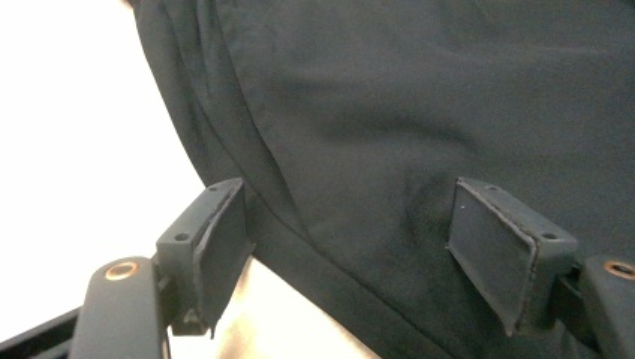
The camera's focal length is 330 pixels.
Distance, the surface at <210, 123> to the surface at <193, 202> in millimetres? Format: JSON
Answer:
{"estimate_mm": 60}
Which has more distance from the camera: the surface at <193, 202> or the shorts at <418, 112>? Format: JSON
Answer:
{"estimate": "shorts at <418, 112>"}
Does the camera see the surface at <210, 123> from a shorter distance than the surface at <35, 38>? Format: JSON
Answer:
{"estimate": true}
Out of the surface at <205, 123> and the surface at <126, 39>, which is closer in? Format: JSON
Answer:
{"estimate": "surface at <205, 123>"}
